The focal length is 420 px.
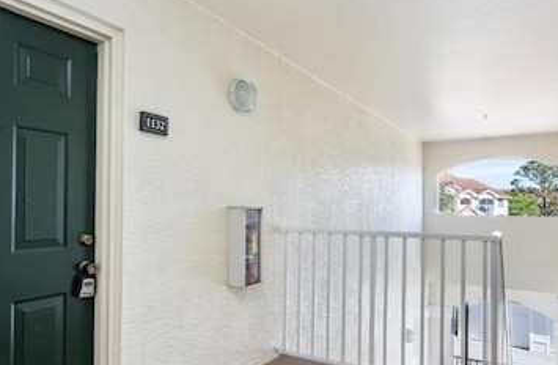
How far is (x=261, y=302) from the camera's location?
2738 millimetres

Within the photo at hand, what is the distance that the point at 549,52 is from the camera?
112 inches

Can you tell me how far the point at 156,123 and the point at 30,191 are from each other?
0.62 m

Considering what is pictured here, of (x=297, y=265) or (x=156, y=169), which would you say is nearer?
(x=156, y=169)

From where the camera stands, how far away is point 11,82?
5.12 ft

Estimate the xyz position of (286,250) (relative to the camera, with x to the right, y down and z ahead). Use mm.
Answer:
(54, 493, 3004)

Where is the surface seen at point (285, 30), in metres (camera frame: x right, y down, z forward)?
(0.04, -0.92, 2.59)

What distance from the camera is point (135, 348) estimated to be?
187cm

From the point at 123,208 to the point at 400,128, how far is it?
459 cm

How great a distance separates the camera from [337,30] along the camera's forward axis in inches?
101

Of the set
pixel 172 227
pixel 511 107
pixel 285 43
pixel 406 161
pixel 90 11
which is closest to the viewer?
pixel 90 11

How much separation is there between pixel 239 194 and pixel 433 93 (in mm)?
2364

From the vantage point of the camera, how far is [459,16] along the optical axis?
7.67ft

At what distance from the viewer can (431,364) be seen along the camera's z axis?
7053 millimetres

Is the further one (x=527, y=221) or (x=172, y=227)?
(x=527, y=221)

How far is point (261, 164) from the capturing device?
9.10 feet

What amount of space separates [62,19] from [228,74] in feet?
3.26

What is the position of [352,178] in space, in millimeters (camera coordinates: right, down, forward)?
(754, -36, 4330)

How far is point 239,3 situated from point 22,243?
1.56 metres

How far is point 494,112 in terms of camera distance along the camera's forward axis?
4.63 meters

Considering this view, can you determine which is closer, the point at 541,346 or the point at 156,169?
the point at 156,169

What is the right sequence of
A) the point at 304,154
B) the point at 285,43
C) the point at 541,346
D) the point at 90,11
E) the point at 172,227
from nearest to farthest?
the point at 90,11, the point at 172,227, the point at 285,43, the point at 304,154, the point at 541,346

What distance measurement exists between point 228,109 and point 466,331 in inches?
88.9
